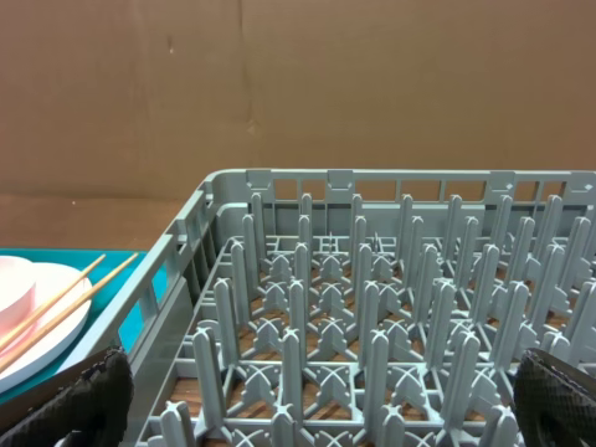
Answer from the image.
(1) Can you tell how far the spot at pixel (x=19, y=308) is from the camera, in millimeters? A rough figure will do. Digits only.
Solution: 337
(2) Report the point-to-point distance between the spot at pixel (x=36, y=306) and the spot at pixel (x=19, y=308). (Unit: millimeters) A rough figure will do. Digits only.
Solution: 29
(3) quick q: the spot at pixel (x=383, y=85) farther from cam than the spot at pixel (x=36, y=306)? Yes or no?
Solution: Yes
(4) Quick one: how much further out is the spot at pixel (x=446, y=224) than the spot at pixel (x=343, y=352), in millimeters? A rough figure will do. Digits only.
Solution: 119
